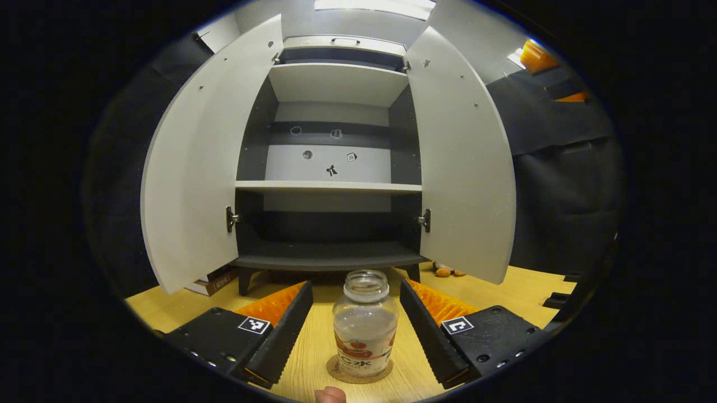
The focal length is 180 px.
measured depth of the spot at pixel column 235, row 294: 33.6 centimeters
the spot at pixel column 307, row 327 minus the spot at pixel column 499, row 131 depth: 9.0 centimeters
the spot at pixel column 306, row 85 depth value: 49.3 centimeters
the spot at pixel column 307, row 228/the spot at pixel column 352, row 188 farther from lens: the spot at pixel column 307, row 228
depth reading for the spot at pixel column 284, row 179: 61.1 centimeters
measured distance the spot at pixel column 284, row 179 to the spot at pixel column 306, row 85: 41.0 centimeters
